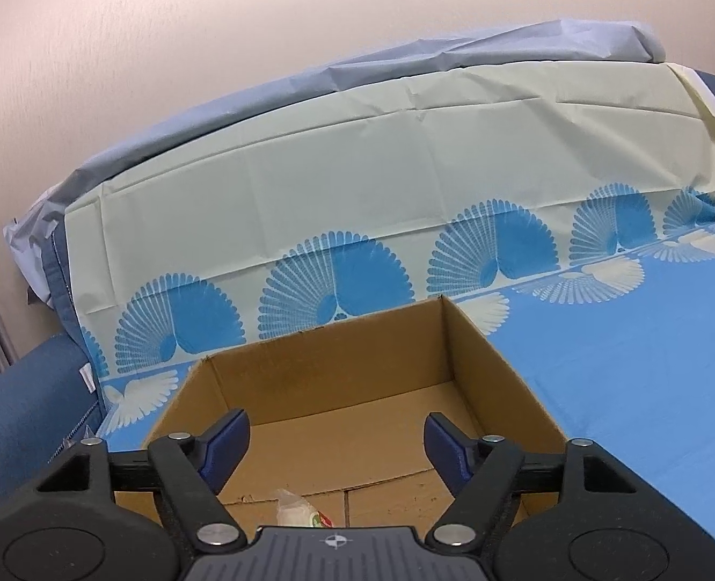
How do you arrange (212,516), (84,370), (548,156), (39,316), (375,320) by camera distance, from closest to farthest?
(212,516), (375,320), (84,370), (548,156), (39,316)

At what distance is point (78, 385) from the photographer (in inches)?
22.56

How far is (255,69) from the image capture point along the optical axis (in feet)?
2.459

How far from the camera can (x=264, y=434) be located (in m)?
0.422

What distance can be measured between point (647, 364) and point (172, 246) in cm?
74.5

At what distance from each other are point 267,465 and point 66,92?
3.202 feet

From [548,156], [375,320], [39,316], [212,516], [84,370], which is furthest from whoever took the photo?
[39,316]

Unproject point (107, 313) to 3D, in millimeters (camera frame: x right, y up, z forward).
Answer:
(-469, -35, 650)

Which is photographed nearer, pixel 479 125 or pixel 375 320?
pixel 375 320

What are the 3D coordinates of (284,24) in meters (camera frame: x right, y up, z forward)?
(-0.150, 0.589, 0.730)

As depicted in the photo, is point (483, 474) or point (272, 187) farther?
point (272, 187)

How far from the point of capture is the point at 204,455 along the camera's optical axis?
0.309 ft

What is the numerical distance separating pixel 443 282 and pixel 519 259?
0.155 meters

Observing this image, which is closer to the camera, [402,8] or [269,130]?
[269,130]

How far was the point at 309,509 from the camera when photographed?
9.86 inches

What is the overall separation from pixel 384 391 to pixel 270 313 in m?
0.311

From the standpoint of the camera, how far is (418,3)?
739 millimetres

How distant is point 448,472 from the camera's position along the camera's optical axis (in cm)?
10.4

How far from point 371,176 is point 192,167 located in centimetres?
32.1

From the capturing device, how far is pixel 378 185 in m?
0.678

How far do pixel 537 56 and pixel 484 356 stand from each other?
2.444 ft

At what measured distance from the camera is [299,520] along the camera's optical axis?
0.237 m

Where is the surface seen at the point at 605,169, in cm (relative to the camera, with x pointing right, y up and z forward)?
(51.2, 25.8, 68.7)
